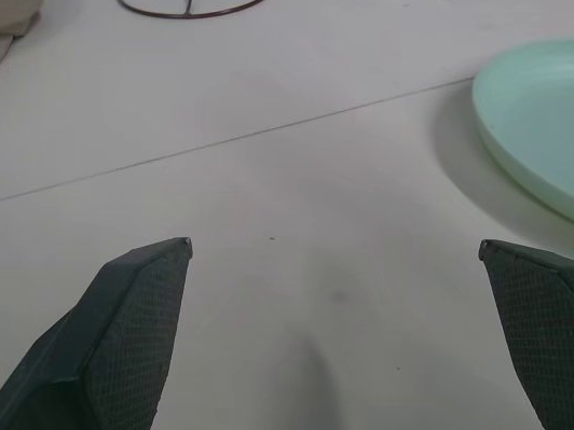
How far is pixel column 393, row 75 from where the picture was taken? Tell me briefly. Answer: I'd estimate 11.9 inches.
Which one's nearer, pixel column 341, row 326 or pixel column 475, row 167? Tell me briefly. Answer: Pixel column 341, row 326 is nearer.
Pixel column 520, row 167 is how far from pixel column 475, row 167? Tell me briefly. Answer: Approximately 1.4 inches.
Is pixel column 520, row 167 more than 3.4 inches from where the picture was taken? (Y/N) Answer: Y
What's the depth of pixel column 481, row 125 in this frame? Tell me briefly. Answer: I'd say 8.8 inches.
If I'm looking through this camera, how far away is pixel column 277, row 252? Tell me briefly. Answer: About 7.5 inches from the camera.
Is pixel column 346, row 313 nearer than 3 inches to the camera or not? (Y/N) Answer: N
